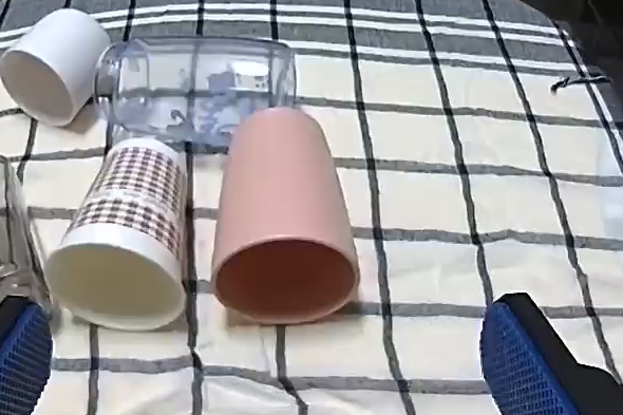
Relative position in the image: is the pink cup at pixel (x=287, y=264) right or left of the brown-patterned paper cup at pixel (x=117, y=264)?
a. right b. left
a.
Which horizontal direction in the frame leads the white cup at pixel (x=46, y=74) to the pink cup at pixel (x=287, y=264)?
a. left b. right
b.
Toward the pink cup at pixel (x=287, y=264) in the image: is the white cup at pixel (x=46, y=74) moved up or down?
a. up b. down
b.
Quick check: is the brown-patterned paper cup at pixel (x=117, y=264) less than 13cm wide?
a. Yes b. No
a.
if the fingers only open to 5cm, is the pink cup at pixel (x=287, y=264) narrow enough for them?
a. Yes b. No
b.
